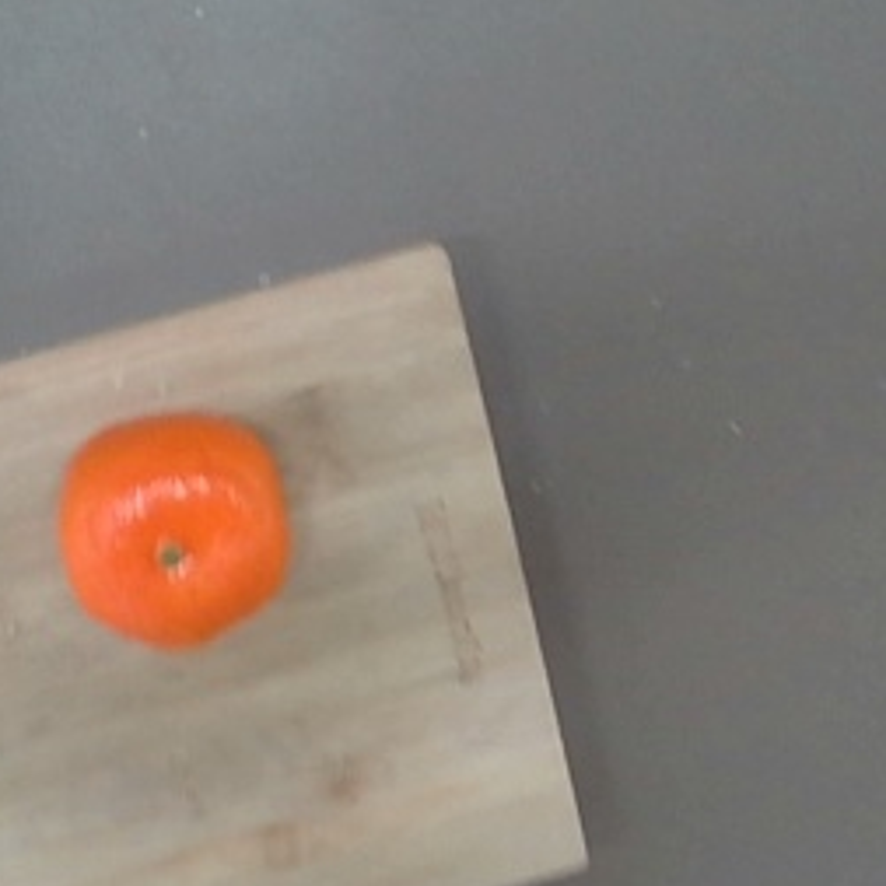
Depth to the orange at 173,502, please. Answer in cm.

40.1cm

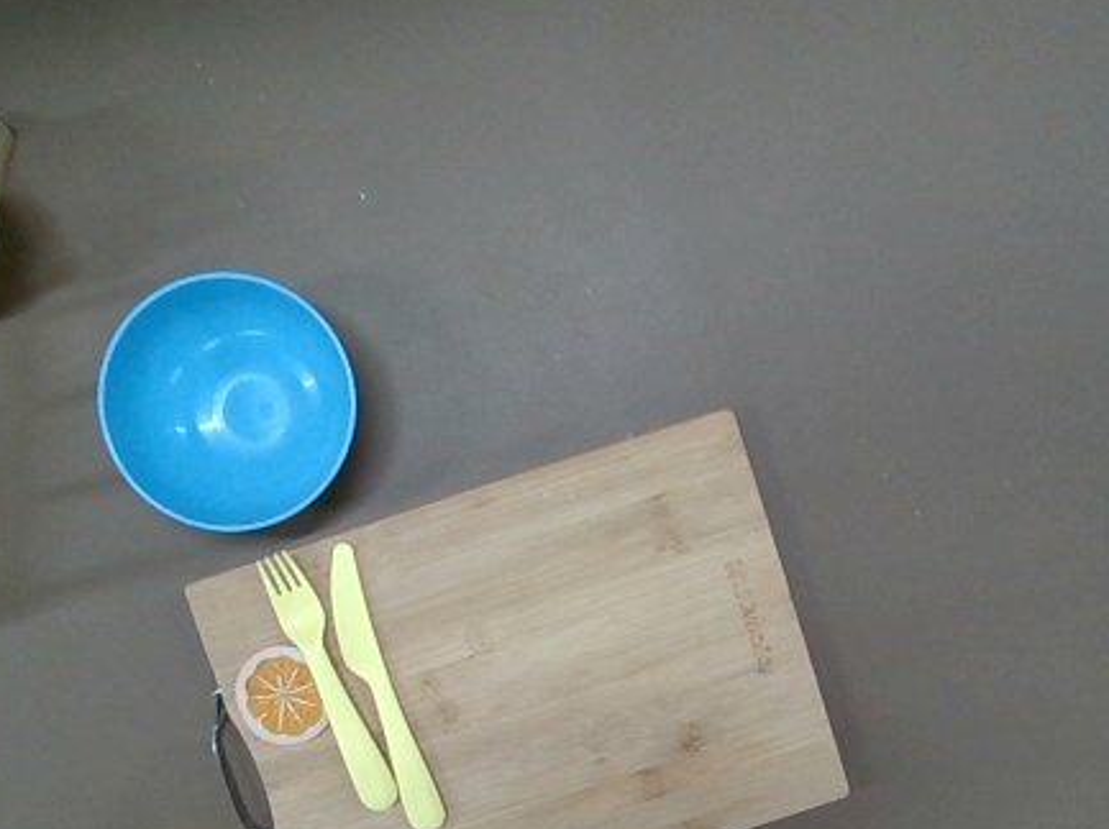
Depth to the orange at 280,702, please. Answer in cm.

56.2cm

